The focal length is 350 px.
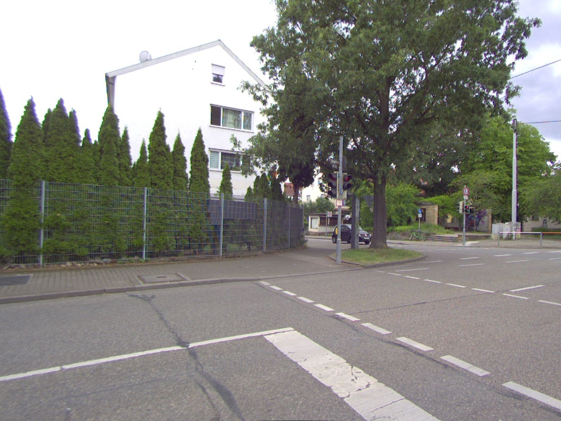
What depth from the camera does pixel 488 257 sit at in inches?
548

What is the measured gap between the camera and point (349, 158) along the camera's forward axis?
15.2 metres

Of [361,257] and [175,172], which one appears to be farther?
[361,257]

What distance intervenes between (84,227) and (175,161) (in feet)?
10.4

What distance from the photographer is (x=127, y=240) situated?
33.5 ft

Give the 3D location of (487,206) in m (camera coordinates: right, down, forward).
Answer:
(21.25, -0.43, 34.35)

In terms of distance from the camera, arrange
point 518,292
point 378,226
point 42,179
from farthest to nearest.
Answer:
1. point 378,226
2. point 42,179
3. point 518,292

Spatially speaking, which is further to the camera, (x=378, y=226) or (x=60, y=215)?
(x=378, y=226)

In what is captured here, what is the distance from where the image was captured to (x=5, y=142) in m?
9.08

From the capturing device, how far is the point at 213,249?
40.2 ft

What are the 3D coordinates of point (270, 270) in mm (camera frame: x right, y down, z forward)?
(-274, 1595, 9587)

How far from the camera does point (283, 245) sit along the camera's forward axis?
1540 cm

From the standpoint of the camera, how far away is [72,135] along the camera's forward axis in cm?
958

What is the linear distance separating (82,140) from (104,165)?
83 cm

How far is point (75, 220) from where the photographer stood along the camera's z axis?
950 centimetres

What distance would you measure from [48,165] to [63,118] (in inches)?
50.9

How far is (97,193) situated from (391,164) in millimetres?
11508

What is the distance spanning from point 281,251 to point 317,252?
4.92 ft

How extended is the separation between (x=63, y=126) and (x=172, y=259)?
4.50 meters

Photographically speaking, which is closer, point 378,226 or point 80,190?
point 80,190

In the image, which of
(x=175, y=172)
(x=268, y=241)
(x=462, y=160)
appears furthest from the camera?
(x=462, y=160)

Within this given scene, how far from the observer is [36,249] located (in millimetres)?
9366

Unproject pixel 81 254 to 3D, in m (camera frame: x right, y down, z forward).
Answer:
(-5.51, 1.18, 9.83)
